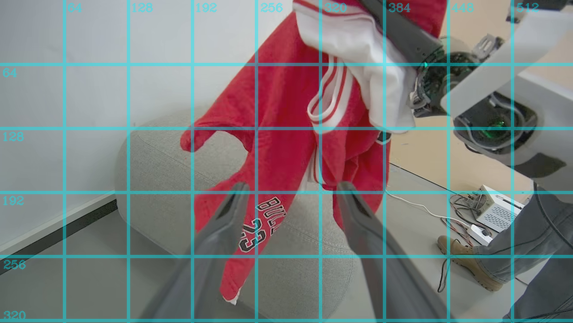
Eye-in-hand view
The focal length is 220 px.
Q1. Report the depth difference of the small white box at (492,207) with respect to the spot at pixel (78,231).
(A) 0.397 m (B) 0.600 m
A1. B

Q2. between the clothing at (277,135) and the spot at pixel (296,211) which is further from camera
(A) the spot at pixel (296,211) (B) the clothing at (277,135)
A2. A

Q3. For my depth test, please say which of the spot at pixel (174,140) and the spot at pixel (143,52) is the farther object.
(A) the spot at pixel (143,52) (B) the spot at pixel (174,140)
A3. A

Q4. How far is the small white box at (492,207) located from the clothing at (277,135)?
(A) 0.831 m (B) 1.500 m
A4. B

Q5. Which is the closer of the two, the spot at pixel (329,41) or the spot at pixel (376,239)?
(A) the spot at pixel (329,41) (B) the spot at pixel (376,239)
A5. B

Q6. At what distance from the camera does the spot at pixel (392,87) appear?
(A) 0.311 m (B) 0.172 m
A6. B

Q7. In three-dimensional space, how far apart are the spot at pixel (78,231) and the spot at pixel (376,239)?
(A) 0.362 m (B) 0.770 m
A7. B

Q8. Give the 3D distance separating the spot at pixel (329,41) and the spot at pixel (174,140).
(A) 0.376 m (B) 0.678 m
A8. A

